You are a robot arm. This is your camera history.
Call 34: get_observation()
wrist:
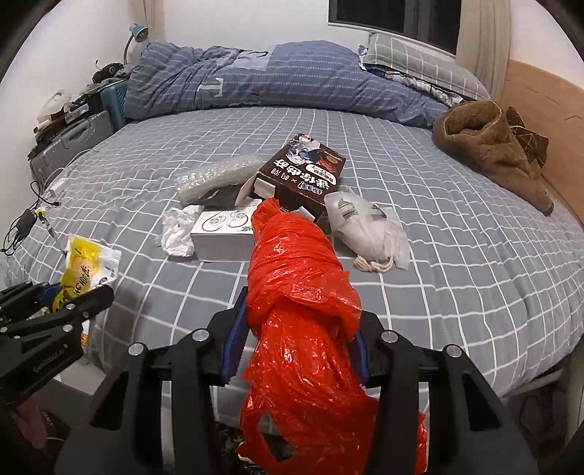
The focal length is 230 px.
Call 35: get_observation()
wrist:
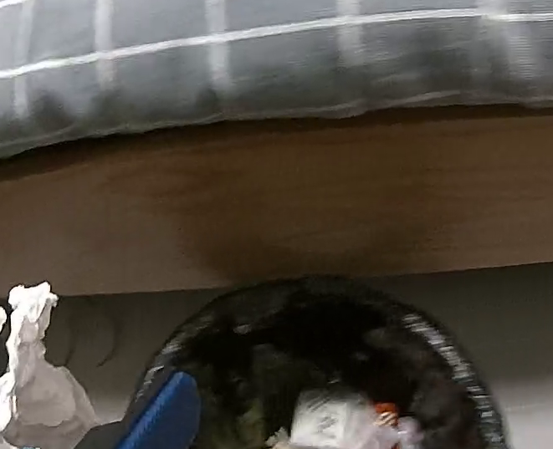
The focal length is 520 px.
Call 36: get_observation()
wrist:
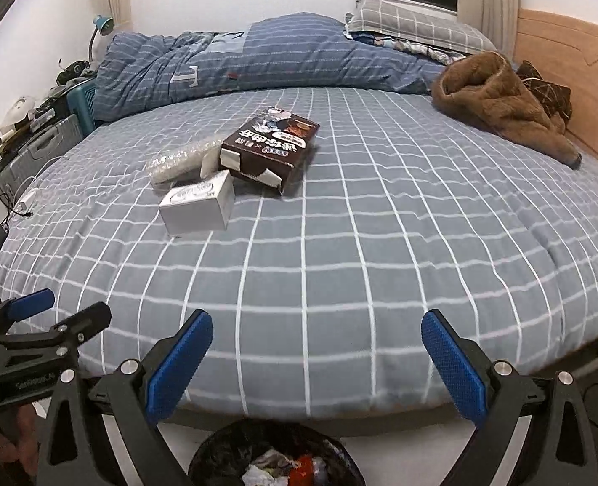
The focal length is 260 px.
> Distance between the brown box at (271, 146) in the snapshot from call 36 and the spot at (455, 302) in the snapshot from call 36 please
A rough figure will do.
25cm
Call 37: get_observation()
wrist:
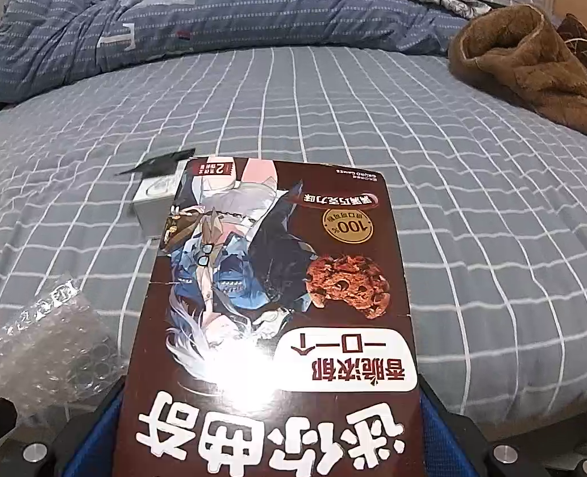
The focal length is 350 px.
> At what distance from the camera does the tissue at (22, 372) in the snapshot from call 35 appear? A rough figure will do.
17cm
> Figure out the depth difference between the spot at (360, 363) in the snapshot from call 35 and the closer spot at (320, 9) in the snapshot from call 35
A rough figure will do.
25cm
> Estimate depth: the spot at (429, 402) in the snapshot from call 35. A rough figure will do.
39cm
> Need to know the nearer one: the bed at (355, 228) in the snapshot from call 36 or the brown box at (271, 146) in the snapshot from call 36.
the bed
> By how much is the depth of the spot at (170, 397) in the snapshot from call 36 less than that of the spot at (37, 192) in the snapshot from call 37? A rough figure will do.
30cm
